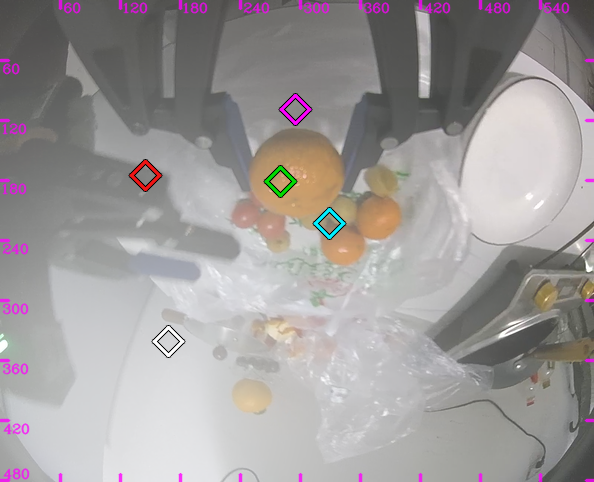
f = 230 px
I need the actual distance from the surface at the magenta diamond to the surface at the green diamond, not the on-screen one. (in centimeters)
Approx. 9.4 cm.
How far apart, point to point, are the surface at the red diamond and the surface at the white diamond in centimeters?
Approx. 78.2 cm.
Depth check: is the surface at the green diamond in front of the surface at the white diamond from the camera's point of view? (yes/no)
Yes.
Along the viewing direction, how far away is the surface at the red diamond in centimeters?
Approx. 7.4 cm.
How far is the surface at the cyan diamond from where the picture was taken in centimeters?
Approx. 21.1 cm.
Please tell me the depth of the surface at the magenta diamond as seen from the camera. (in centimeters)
Approx. 14.9 cm.
